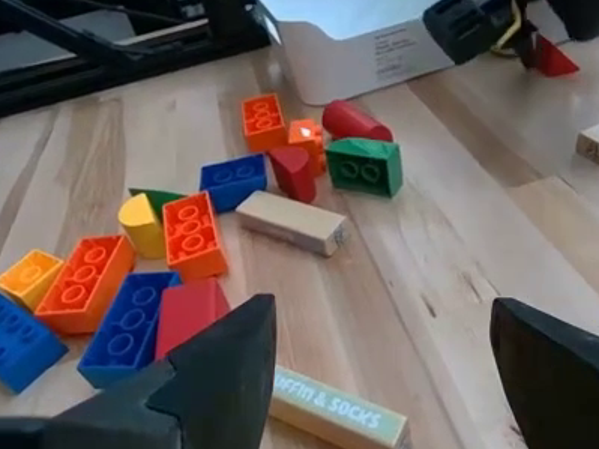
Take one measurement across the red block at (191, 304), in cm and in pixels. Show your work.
Real span ≈ 3.5 cm
Endpoints: (157, 327), (219, 287)
Span in pixels = sqrt((219 - 157)^2 + (327 - 287)^2) = 74 px
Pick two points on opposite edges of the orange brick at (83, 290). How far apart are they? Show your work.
Real span ≈ 6.8 cm
Endpoints: (58, 332), (116, 236)
Span in pixels = sqrt((116 - 58)^2 + (332 - 236)^2) = 112 px
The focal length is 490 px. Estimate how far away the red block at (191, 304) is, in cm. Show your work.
Distance from the camera = focal length * real span / span in pixels = 490 * 3.5 / 74 = 23.2 cm
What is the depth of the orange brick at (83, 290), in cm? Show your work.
Distance from the camera = focal length * real span / span in pixels = 490 * 6.8 / 112 = 29.8 cm
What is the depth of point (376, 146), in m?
0.32
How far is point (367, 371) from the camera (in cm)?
23.6
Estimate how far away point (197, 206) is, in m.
0.33
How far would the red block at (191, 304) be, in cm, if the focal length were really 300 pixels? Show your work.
Distance from the camera = focal length * real span / span in pixels = 300 * 3.5 / 74 = 14.2 cm
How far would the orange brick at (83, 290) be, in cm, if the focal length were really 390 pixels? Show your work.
Distance from the camera = focal length * real span / span in pixels = 390 * 6.8 / 112 = 23.7 cm
